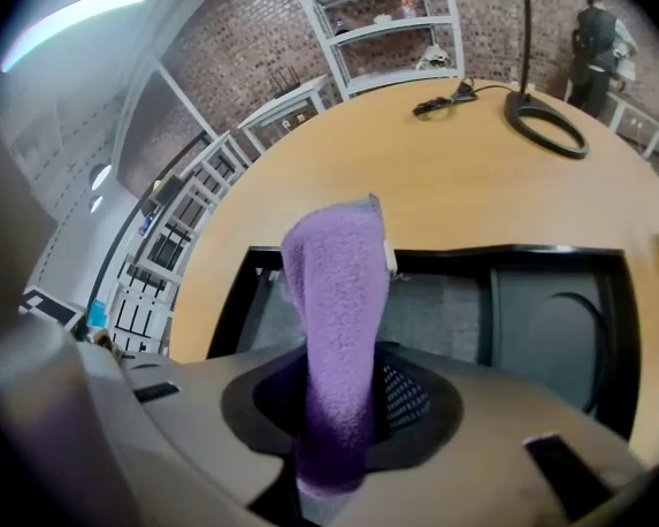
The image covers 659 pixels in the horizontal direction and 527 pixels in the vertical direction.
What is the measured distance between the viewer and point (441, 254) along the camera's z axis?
0.09m

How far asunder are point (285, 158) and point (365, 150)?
0.595 ft

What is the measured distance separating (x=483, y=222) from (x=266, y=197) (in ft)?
0.92

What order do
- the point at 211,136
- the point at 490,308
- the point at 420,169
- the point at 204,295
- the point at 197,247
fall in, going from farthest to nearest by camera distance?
the point at 211,136
the point at 197,247
the point at 204,295
the point at 420,169
the point at 490,308

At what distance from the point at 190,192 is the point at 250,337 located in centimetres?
273.2

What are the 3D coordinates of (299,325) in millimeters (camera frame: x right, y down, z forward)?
(-24, 49, 134)

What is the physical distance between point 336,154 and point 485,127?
0.23 m

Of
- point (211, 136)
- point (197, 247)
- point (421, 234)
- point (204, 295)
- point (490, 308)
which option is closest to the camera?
point (490, 308)

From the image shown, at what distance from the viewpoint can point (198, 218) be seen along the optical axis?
229.7 centimetres

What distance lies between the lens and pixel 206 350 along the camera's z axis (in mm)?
165

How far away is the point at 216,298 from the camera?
195 mm

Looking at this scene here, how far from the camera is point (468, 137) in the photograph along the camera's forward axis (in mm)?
152

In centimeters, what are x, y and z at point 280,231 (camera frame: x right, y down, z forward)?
(-5.8, -3.7, 19.9)

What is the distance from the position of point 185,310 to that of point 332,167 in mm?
303

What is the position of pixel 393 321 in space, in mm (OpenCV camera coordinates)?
(42, 39, 107)

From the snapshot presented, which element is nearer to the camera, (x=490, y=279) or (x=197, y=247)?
(x=490, y=279)

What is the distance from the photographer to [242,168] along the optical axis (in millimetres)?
2476

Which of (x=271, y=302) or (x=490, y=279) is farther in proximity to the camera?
(x=271, y=302)

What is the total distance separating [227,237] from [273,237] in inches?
4.46

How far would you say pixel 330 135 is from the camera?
0.28m

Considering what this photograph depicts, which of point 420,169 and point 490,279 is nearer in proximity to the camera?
point 490,279

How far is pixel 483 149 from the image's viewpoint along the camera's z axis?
136mm

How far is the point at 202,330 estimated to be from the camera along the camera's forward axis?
184 mm
